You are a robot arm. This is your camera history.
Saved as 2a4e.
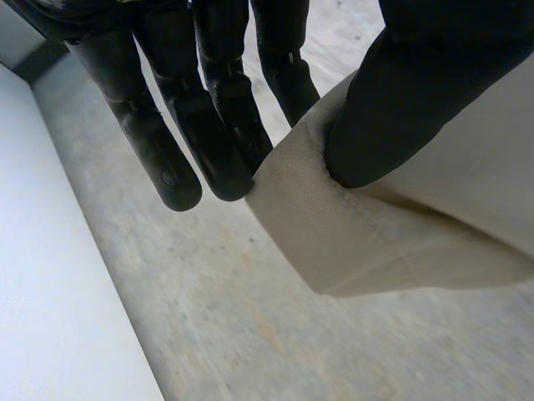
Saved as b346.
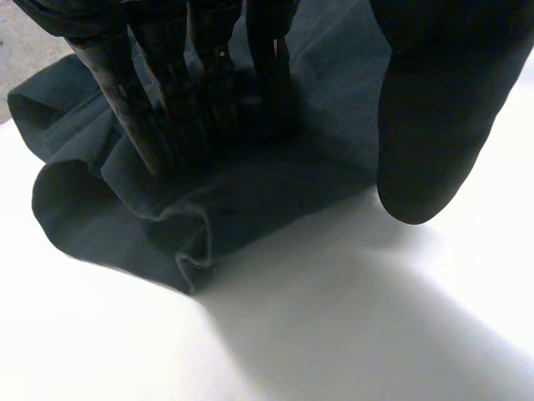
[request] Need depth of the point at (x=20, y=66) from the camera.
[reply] 597 mm
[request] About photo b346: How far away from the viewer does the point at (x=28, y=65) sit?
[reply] 603 mm
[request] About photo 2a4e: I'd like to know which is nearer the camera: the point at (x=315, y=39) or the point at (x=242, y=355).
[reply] The point at (x=242, y=355)
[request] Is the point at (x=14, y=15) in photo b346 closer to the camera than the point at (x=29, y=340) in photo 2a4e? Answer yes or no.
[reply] No
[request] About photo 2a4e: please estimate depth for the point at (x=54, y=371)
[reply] 467 mm
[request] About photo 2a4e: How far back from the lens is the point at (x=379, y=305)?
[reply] 527 mm
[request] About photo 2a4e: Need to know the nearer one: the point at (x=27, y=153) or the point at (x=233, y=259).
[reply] The point at (x=233, y=259)
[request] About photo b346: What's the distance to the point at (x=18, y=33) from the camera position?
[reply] 578 mm
